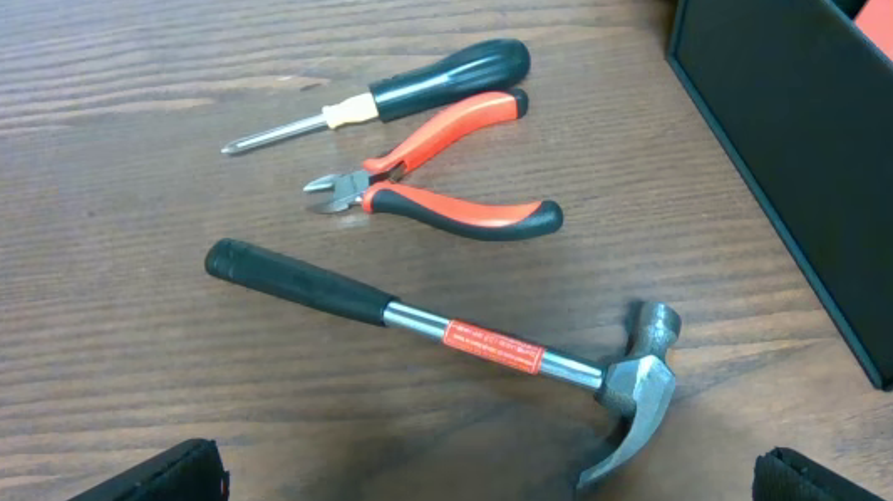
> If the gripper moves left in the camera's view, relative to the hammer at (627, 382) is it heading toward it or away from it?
away from it
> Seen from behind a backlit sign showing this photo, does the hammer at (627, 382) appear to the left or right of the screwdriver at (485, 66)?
left
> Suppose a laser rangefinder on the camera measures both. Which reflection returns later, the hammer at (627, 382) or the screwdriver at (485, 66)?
the screwdriver
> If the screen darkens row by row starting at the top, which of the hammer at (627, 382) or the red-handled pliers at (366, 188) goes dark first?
the red-handled pliers
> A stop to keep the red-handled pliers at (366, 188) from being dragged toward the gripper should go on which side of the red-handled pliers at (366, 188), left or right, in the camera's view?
right
